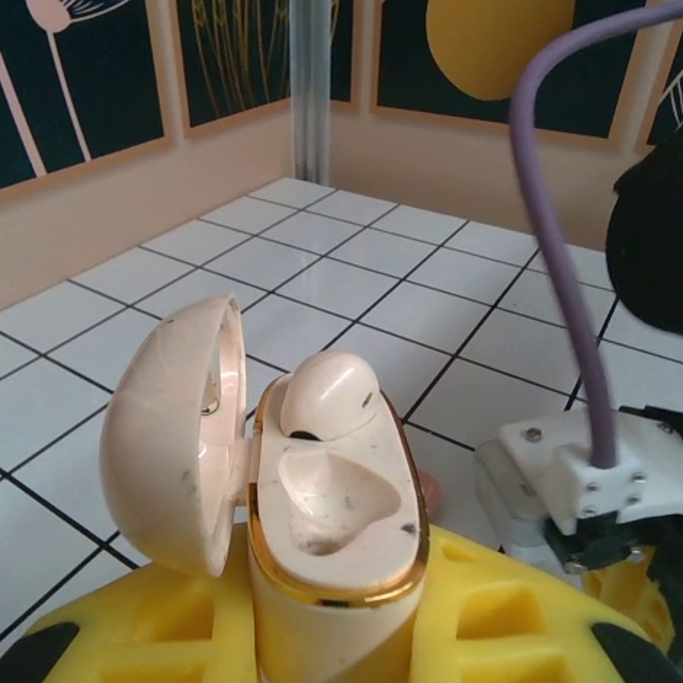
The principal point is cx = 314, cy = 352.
Please state where the lid is relative to the camera as three numbers (x, y, z) in meters, using axes x right, y down, z forward. -0.016, 0.011, 0.064
Could you estimate the x, y, z coordinates of the earbud relative to the camera? I'd like them in meters, and the axes are x right, y down, z forward. 0.003, 0.006, 0.082
